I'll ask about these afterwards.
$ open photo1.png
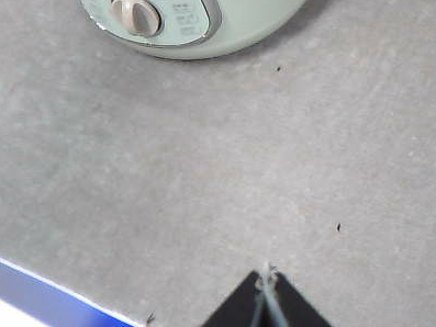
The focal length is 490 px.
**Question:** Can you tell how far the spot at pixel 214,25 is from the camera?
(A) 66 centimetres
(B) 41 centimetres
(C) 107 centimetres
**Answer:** (B)

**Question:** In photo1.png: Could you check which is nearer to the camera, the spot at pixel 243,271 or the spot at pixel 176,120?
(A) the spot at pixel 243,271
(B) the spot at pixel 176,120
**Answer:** (A)

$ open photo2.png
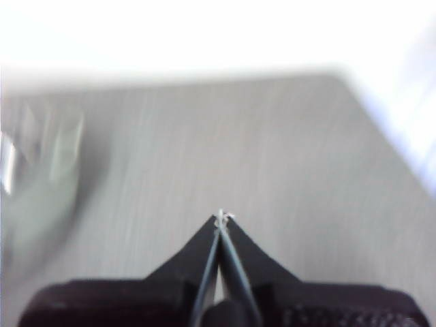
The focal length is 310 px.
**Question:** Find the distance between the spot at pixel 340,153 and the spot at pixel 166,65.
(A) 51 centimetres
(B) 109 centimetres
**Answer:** (A)

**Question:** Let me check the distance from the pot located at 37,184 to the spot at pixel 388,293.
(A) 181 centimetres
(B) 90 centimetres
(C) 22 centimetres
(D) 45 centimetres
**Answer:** (D)

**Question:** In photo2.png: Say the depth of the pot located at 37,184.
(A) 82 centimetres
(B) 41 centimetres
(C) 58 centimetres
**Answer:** (B)

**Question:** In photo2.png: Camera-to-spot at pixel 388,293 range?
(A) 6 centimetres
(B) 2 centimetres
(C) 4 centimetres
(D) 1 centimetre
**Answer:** (A)

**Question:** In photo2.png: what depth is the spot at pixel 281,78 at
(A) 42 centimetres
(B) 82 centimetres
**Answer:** (B)

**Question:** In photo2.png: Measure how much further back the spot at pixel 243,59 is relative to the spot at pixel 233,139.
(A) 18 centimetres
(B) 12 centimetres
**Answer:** (A)

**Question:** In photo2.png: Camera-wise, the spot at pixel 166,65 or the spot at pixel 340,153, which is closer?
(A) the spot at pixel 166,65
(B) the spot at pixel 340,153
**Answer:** (B)

